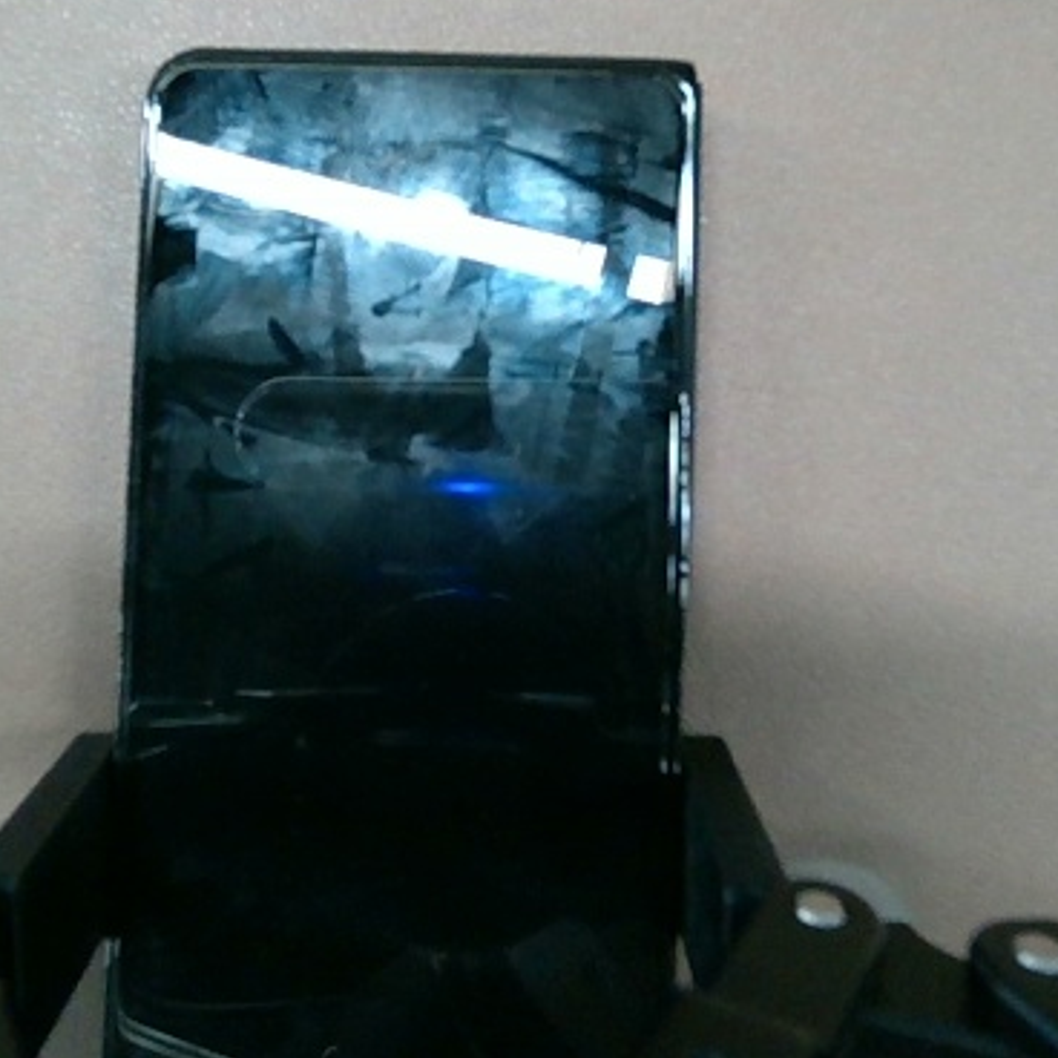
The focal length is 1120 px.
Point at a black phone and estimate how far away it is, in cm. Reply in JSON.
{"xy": [412, 426], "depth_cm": 14.0}
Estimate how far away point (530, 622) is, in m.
0.139
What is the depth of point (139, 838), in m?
0.139
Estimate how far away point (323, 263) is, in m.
0.141
